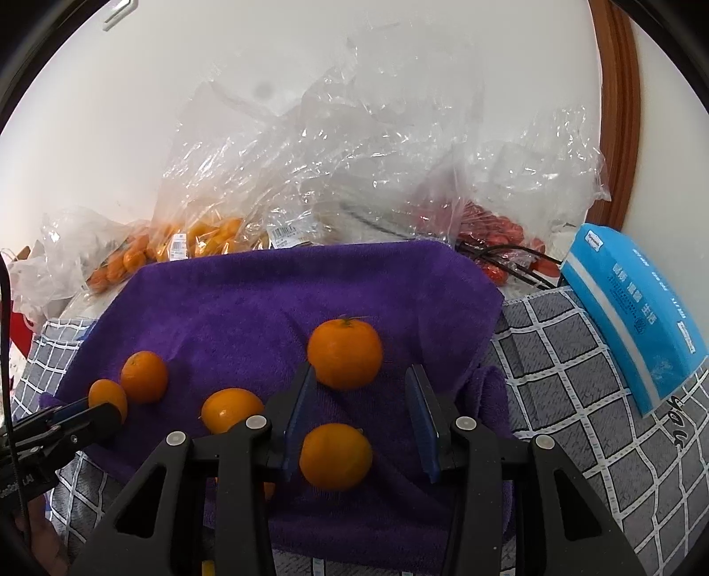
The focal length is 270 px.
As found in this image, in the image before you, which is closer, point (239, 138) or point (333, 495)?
point (333, 495)

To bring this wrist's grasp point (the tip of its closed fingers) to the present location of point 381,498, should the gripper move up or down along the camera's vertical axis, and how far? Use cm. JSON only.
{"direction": "down", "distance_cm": 5.7}

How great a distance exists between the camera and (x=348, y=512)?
0.10m

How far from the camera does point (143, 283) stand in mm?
228

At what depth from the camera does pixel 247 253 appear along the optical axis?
0.23 meters

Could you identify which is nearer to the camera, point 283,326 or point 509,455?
point 509,455

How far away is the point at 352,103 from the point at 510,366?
0.725ft

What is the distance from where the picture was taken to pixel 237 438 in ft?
0.22

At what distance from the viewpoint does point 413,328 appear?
0.611 feet

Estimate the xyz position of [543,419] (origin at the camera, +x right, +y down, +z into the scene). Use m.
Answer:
(0.112, 0.072, 0.127)

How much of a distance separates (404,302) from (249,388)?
0.13 meters

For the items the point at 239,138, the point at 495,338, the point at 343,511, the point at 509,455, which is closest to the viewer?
the point at 509,455

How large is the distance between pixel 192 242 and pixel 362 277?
210 millimetres

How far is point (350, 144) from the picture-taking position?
0.20 m

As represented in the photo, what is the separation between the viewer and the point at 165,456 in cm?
5.3

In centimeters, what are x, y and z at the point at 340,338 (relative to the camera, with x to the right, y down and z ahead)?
(-1.0, 2.0, 14.6)

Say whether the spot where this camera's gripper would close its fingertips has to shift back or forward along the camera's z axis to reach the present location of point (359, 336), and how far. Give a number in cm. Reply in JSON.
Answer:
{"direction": "forward", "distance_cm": 1.9}

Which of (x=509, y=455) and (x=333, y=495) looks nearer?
(x=509, y=455)

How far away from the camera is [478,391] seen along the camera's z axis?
0.12 meters

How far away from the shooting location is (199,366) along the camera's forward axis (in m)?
0.18

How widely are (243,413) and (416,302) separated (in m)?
0.14

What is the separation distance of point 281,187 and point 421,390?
232 millimetres

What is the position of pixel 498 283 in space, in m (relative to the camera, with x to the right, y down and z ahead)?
(0.122, -0.016, 0.217)

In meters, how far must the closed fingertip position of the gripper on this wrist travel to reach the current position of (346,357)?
0.02

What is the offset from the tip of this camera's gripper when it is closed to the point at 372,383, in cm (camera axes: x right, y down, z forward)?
(0.7, 1.3, 3.0)

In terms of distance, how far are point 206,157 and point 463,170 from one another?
280 millimetres

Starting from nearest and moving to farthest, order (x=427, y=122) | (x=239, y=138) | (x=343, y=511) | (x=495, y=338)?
(x=343, y=511) < (x=427, y=122) < (x=495, y=338) < (x=239, y=138)
